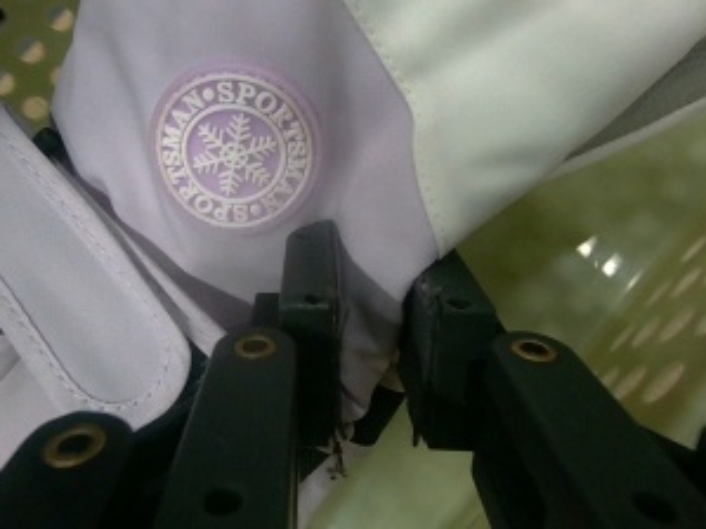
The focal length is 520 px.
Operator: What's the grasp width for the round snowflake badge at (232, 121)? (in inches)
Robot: roughly 1 inch
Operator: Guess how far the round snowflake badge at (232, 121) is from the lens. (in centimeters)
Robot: roughly 9 centimeters
